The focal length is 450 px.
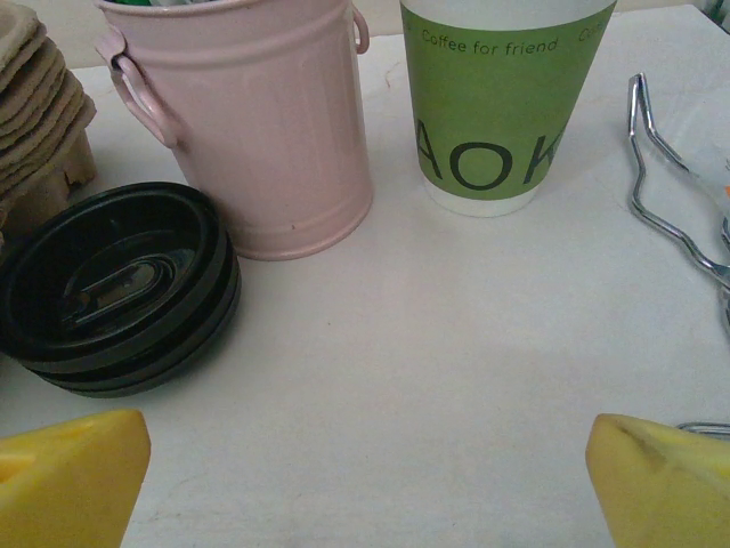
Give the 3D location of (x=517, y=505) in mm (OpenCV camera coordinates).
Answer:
(49, 74, 142)

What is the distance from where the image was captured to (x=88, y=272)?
7.61 inches

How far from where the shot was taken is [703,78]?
285mm

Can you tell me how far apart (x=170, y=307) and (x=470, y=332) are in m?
0.115

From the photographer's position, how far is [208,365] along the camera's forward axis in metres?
0.186

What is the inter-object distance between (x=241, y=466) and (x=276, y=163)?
11.4 cm

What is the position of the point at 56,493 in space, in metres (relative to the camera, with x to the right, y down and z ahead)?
(-0.047, 0.034, 0.069)

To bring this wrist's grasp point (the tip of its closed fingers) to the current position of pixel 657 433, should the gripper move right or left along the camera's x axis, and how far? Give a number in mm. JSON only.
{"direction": "right", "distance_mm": 52}

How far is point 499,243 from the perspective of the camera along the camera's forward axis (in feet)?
0.696

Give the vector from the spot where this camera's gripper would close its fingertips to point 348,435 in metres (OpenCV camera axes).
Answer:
(-0.007, 0.025, 0.068)

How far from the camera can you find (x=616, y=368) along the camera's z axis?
16.8cm

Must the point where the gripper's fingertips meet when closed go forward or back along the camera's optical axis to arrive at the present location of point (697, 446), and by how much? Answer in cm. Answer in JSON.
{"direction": "back", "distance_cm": 1.9}

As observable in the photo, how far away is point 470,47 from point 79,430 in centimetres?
15.7

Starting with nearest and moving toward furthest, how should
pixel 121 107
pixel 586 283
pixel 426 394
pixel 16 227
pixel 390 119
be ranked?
pixel 426 394 → pixel 586 283 → pixel 16 227 → pixel 390 119 → pixel 121 107

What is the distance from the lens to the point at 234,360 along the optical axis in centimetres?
18.6

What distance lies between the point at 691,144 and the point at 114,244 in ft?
0.990

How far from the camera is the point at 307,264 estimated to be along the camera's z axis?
216 mm

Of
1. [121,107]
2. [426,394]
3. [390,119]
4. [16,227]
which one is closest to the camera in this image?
[426,394]

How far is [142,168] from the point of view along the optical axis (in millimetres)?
280

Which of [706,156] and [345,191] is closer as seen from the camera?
[345,191]

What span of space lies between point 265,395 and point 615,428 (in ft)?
0.412

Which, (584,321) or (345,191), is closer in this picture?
(584,321)

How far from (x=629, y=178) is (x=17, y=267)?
28.5 cm

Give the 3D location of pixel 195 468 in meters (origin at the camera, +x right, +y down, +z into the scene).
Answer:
(-0.060, 0.070, 0.159)

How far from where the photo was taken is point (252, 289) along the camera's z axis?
209 millimetres

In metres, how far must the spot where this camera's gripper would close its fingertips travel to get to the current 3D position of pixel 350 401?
0.078
